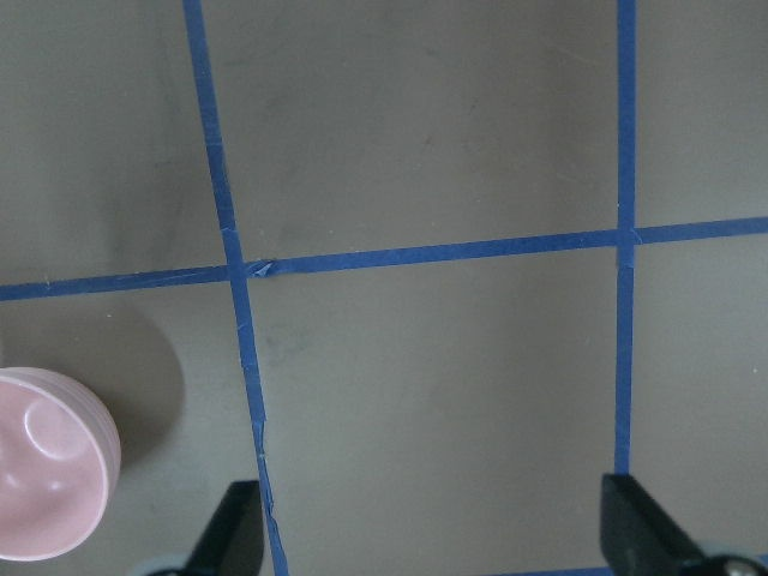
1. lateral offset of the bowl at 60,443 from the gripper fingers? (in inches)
Roughly 9.1in left for the bowl at 60,443.
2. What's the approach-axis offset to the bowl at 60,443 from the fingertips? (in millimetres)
The bowl at 60,443 is 204mm ahead.
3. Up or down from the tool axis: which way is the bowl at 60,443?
You'd move down.
